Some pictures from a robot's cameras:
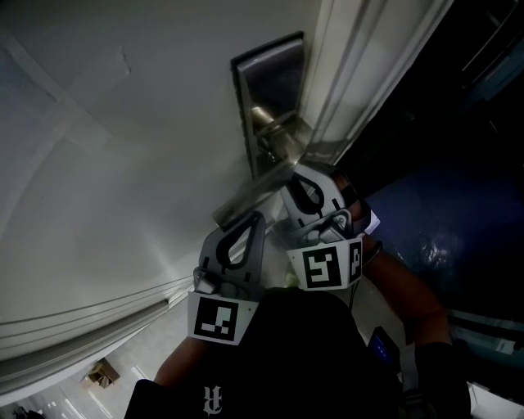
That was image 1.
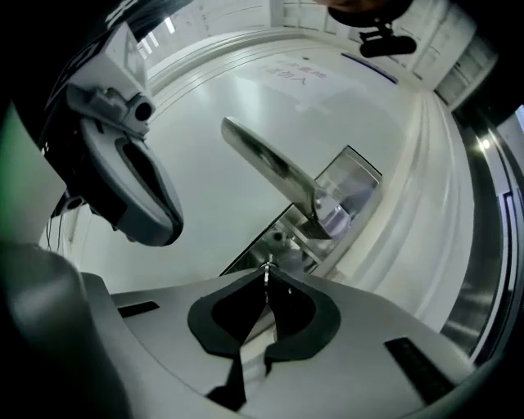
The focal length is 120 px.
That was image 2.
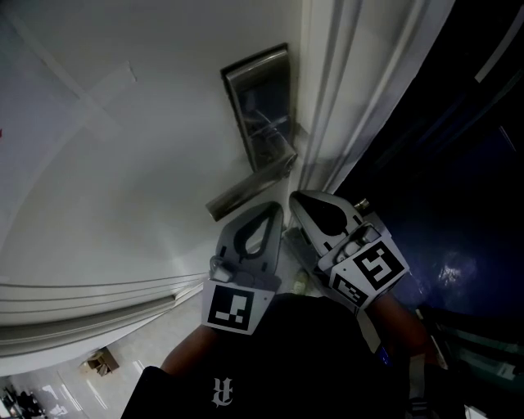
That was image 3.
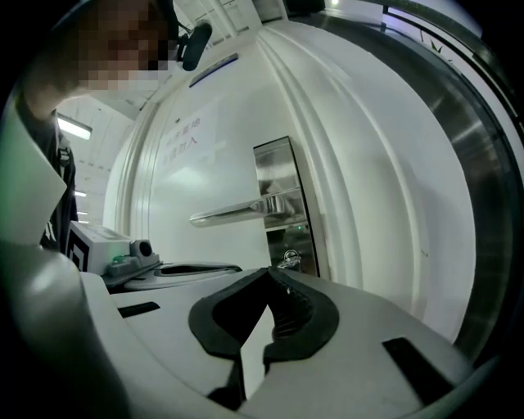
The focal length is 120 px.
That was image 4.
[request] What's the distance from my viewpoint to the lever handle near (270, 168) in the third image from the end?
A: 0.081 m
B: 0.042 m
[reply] A
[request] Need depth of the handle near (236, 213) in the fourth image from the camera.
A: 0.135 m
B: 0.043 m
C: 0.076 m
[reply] A
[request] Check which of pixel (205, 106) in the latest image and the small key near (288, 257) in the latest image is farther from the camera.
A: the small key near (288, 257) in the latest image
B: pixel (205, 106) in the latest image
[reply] B
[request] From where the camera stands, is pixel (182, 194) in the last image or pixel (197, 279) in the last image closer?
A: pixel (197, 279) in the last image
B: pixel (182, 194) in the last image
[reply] A
